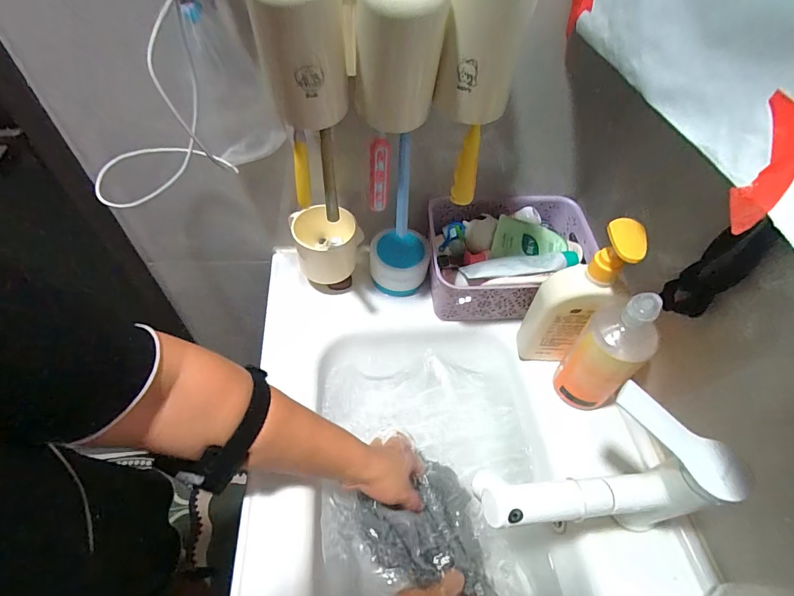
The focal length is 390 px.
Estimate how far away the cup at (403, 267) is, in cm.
58.5
